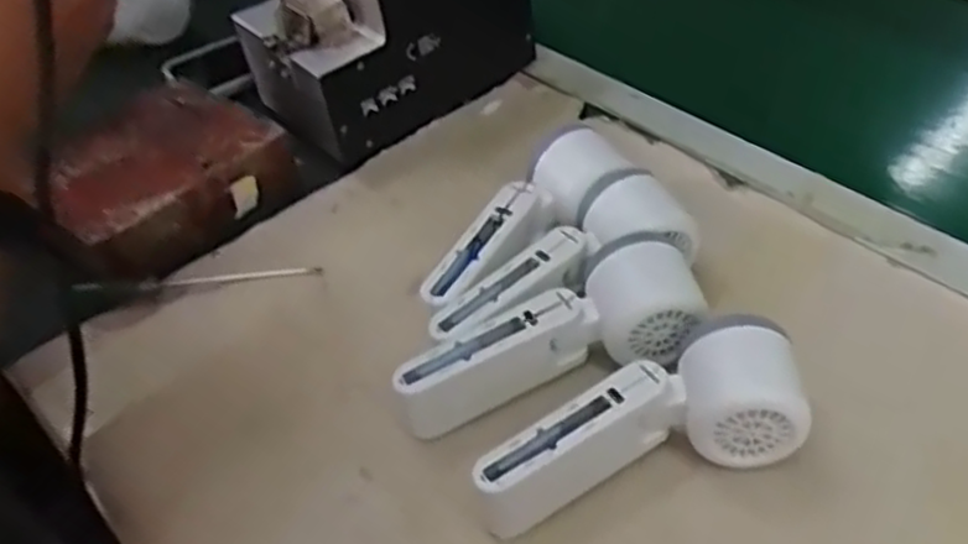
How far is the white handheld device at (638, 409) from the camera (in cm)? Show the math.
Edge pixels: (472, 469), (801, 377)
Real size ≈ 16.8 cm
Apparent size = √((801 − 472)² + (469 − 377)²) = 342 px
Focal length ≈ 890 px
Distance from the camera = focal length × real size ÷ apparent size = 890 × 16.8 ÷ 342 = 43.7 cm
